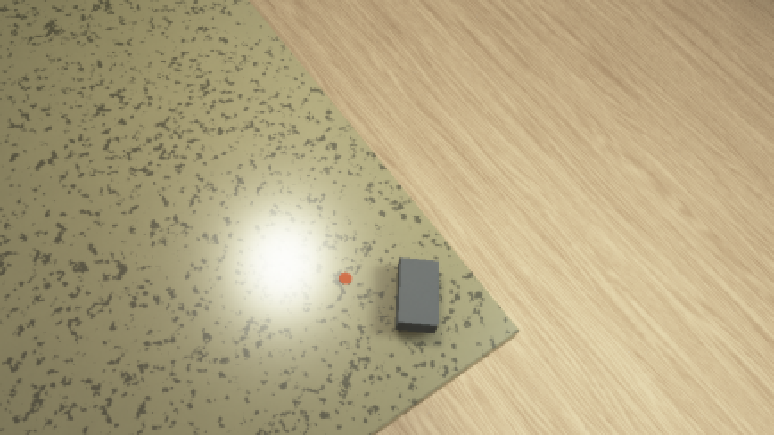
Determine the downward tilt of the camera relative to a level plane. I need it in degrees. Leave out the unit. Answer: 58
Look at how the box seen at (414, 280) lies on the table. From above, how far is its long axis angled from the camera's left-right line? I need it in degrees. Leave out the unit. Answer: 87
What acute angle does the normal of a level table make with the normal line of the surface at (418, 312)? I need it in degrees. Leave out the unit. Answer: 0
